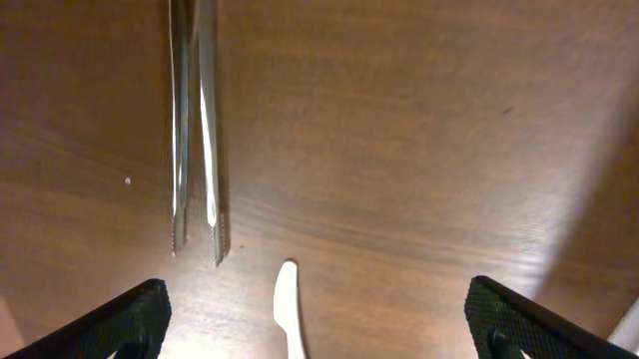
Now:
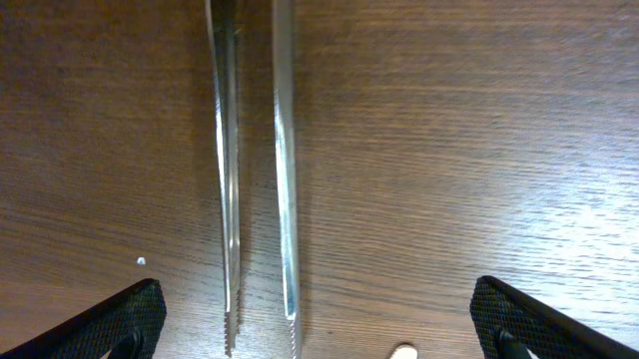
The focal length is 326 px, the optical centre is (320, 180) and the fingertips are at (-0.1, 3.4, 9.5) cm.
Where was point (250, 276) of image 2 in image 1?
[193, 198]
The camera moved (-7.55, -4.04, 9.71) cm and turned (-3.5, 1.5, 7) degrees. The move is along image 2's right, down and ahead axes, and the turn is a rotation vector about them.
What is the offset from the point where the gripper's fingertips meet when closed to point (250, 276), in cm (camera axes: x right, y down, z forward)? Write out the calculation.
Match in image 1: (193, 198)
Lens distortion: small
Without the rotation = (193, 198) rotated by (3.5, -1.5, -7) degrees = (185, 194)
Disparity in y = 194 − 276 = -82 px
Pixels from centre = 194 − 180 = 14 px
Depth = (focal length × move down − pixels from centre × move ahead) / disparity = (326 × (-4.04) − 14 × 9.71) / (-82) = (-1317.04 − 135.94) / (-82) = -1452.98 / (-82) = 17.7 cm
Right of the camera = (x − centre x) × depth / focal length = (250 − 320) × 17.7 / 326 = -3.8 cm
Down from the camera = (y − centre y) × depth / focal length = (276 − 180) × 17.7 / 326 = 5.2 cm
From the fingertips = (right, down, depth) − fingertips = (-3.8, 5.2, 17.7) − (-0.1, 3.4, 9.5) = (-3.7, 1.8, 8.2) cm
Would closing now pinch that exact spot? no
